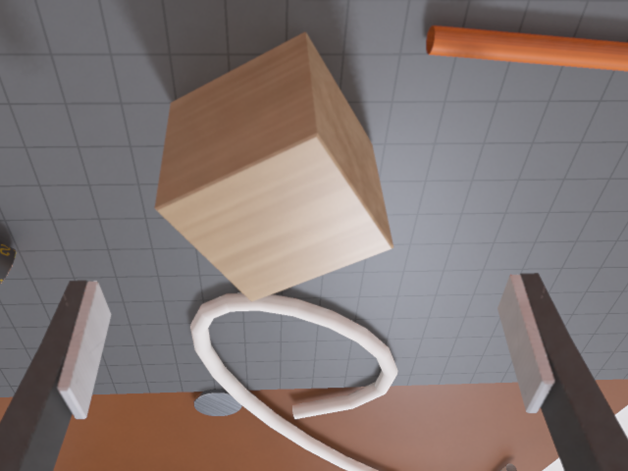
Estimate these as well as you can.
<question>Measure the spot at pixel 354,35 to the block at 273,174, straight line.</question>
<answer>About 4.3 centimeters</answer>
<question>Estimate, in the real 3D scene, the distance from the coin at 216,402 to the spot at pixel 110,210.</question>
<answer>About 11.4 centimeters</answer>
<question>Which of the coin at 216,402 and the spot at pixel 465,172 is the camera farther from?</question>
<answer>The coin at 216,402</answer>
<question>depth from camera for the spot at pixel 356,64</question>
<answer>About 14.7 centimeters</answer>
<question>Depth estimate for the block at 273,174, please.</question>
<answer>About 12.1 centimeters</answer>
<question>depth from camera for the spot at pixel 214,455</question>
<answer>About 30.4 centimeters</answer>
<question>Say the depth of the spot at pixel 110,210.</question>
<answer>About 17.6 centimeters</answer>
<question>how much further back is the spot at pixel 407,340 compared to the spot at pixel 327,213</question>
<answer>About 10.7 centimeters</answer>
